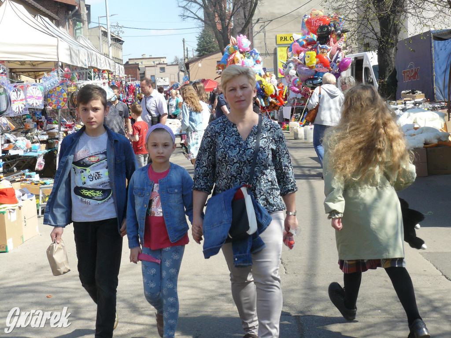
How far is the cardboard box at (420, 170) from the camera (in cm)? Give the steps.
Edge pixels: (421, 162), (421, 176)
Actual size: about 26.2 cm
Size in pixels = 176 - 162 = 14 px
Focal length: about 470 px
Depth = focal length * actual size / size in pixels = 470 * 26.2 / 14 = 879.6 cm
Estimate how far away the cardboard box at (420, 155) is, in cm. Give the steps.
Edge pixels: (419, 148), (419, 163)
Actual size: about 27.4 cm
Size in pixels = 163 - 148 = 15 px
Depth = focal length * actual size / size in pixels = 470 * 27.4 / 15 = 858.5 cm
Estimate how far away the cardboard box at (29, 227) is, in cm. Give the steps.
Edge pixels: (36, 215), (23, 242)
Actual size: about 38.9 cm
Size in pixels = sqrt((36 - 23)^2 + (242 - 215)^2) = 30 px
Depth = focal length * actual size / size in pixels = 470 * 38.9 / 30 = 609.4 cm
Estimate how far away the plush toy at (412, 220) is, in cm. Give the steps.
Edge pixels: (399, 197), (425, 249)
Actual size: about 41.6 cm
Size in pixels = sqrt((425 - 399)^2 + (249 - 197)^2) = 58 px
Depth = focal length * actual size / size in pixels = 470 * 41.6 / 58 = 337.1 cm
